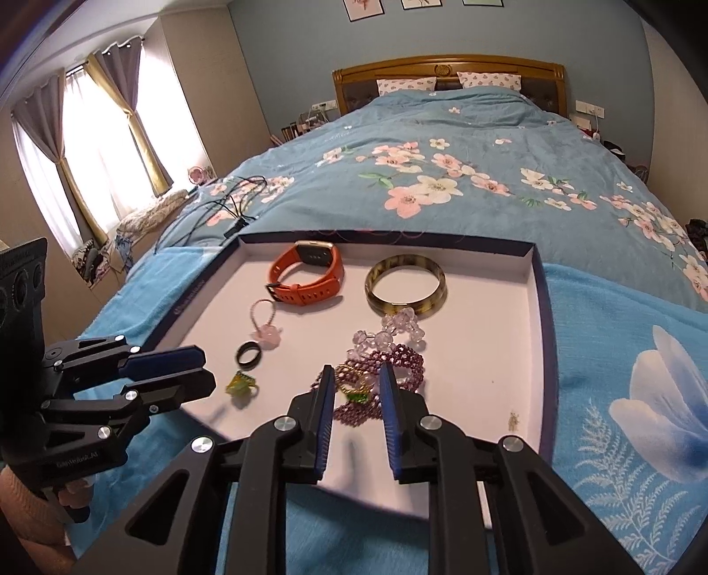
which nearer the spot at pixel <299, 124> or the spot at pixel <282, 234>: spot at pixel <282, 234>
camera-nearest of the spot at pixel <246, 445> and the spot at pixel <437, 287>: spot at pixel <246, 445>
the spot at pixel <467, 163> or the spot at pixel <197, 326> farther away: spot at pixel <467, 163>
Euclidean distance the spot at pixel <475, 207> to the spot at pixel <467, 163> (cm): 28.8
the spot at pixel <475, 207> distance to camera (cm): 39.0
range the spot at pixel <197, 326> to the spot at pixel <282, 234> (cm): 12.7
